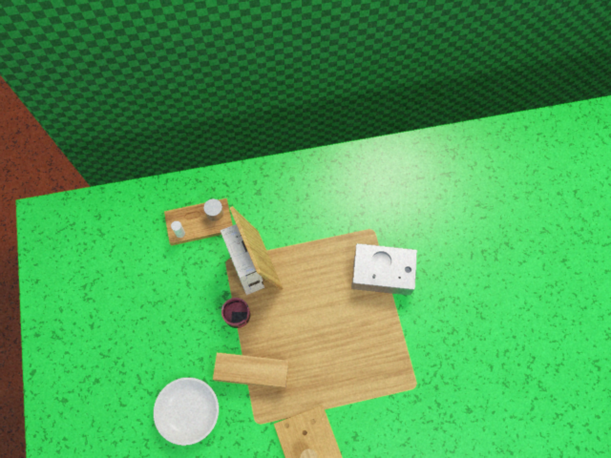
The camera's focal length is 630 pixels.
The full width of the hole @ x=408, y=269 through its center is 0.5 inches.
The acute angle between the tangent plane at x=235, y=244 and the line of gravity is 90 degrees.
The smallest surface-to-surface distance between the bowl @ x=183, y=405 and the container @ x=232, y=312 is 3.7 inches.
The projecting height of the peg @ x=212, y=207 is 1.0 inches.
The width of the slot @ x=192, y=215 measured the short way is 0.5 inches.
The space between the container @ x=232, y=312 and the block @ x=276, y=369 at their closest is 1.7 inches.
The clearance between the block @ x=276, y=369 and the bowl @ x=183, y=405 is 0.4 inches.
